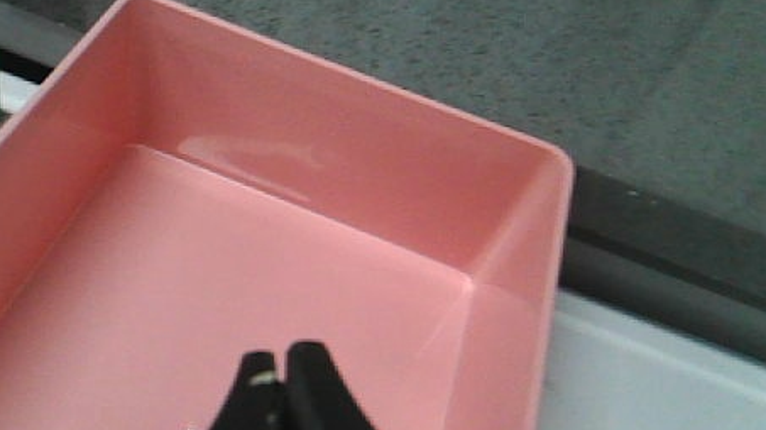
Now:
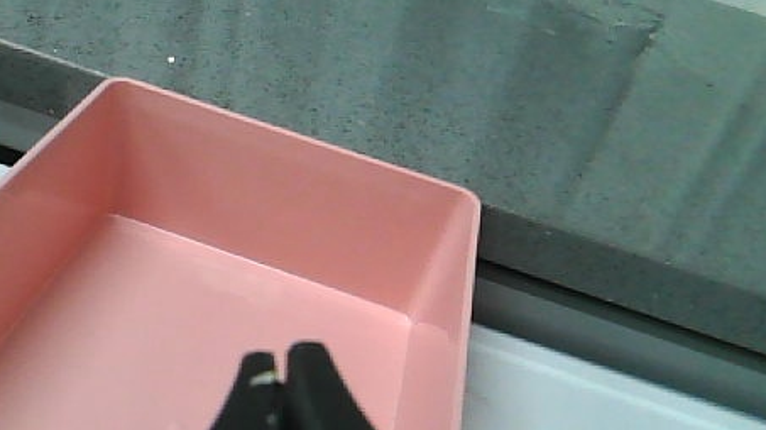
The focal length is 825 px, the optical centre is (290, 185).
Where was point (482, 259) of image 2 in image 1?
[571, 225]
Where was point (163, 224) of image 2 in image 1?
[193, 158]
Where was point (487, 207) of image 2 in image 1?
[582, 169]
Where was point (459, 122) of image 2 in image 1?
[555, 41]
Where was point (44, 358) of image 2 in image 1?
[51, 336]
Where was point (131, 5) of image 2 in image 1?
out of view
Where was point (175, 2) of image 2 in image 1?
out of view
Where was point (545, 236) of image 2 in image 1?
[651, 207]
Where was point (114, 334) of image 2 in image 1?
[131, 305]
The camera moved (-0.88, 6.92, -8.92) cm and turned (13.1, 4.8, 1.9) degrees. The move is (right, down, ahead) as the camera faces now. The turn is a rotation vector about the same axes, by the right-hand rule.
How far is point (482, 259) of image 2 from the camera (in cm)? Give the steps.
In image 1: (571, 225)
Lens distortion: small
Without the rotation = (571, 225) rotated by (-13.1, -4.8, -1.9) degrees = (509, 408)
Disparity in y = 408 - 259 = 149 px
Pixels from centre = 408 - 185 = 223 px
Depth = (focal length * move down - pixels from centre * move ahead) / disparity = (825 * 6.92 - 223 * (-8.92)) / 149 = (5709 - (-1989.16)) / 149 = 7698.16 / 149 = 51.7 cm
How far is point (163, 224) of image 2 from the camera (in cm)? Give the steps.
In image 1: (193, 158)
Lens distortion: small
Without the rotation = (193, 158) rotated by (-13.1, -4.8, -1.9) degrees = (121, 354)
Disparity in y = 354 - 224 = 130 px
Pixels from centre = 354 - 185 = 169 px
Depth = (focal length * move down - pixels from centre * move ahead) / disparity = (825 * 6.92 - 169 * (-8.92)) / 130 = (5709 - (-1507.48)) / 130 = 7216.48 / 130 = 55.5 cm
